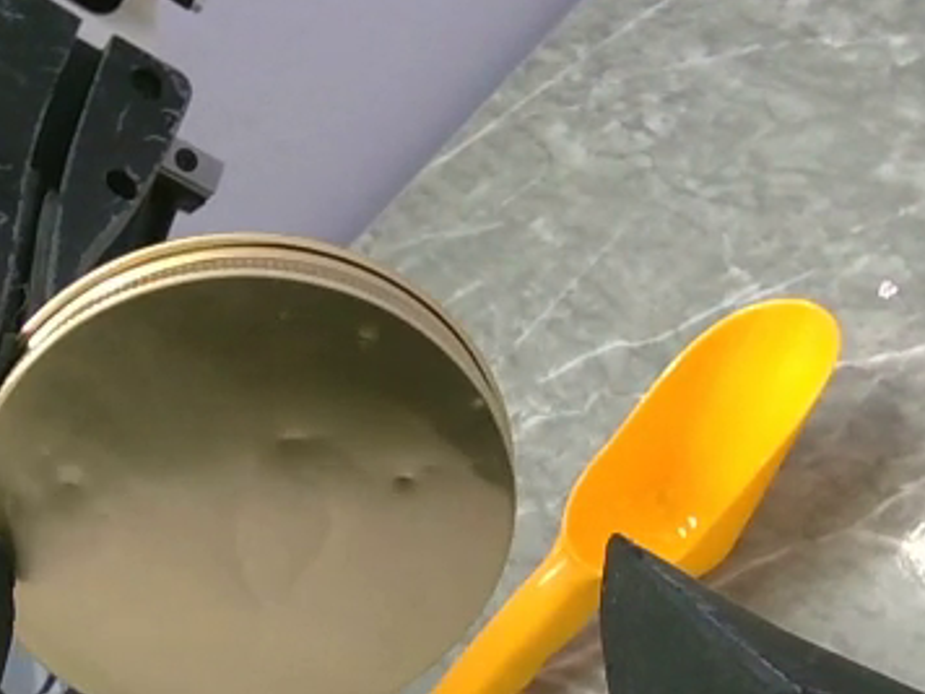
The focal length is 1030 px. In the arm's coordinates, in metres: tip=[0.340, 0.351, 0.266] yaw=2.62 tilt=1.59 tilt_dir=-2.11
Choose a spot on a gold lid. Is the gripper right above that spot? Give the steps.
Gold lid: at (245, 450)
Spot straight below the gripper: (299, 565)
Offset right in the picture ≈ 0.004 m
Offset up in the picture ≈ 0.008 m
Picture right, in the arm's axes = (cos(yaw), sin(yaw)) = (cos(2.62), sin(2.62)) = (-0.867, 0.498)
Picture up, in the arm's axes = (-sin(yaw), cos(yaw)) = (-0.498, -0.867)
Move = offset right × picture right + offset up × picture up = 0.004 × (-0.867, 0.498) + 0.008 × (-0.498, -0.867) = (-0.007, -0.005) m
New position = tip + move = (0.340, 0.351) + (-0.007, -0.005) = (0.333, 0.346) m
Distance to move = √((-0.007)² + (-0.005)²) = 0.009 m
Lined up (within 0.02 m)? 0.009 < 0.02, so yes
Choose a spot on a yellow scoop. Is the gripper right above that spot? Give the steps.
Yellow scoop: at (676, 484)
Spot straight below the gripper: (299, 565)
Offset right in the picture ≈ -0.023 m (measured parallel to the ground, though from here the point appears right of the landing spot)
Offset up in the picture ≈ 0.159 m
Picture right, in the arm's axes = (cos(yaw), sin(yaw)) = (cos(2.62), sin(2.62)) = (-0.867, 0.498)
Picture up, in the arm's axes = (-sin(yaw), cos(yaw)) = (-0.498, -0.867)
Move = offset right × picture right + offset up × picture up = -0.023 × (-0.867, 0.498) + 0.159 × (-0.498, -0.867) = (-0.059, -0.149) m
New position = tip + move = (0.340, 0.351) + (-0.059, -0.149) = (0.281, 0.202) m
Distance to move = √((-0.059)² + (-0.149)²) = 0.160 m
Lined up (within 0.02 m)? 0.160 ≥ 0.02, so no
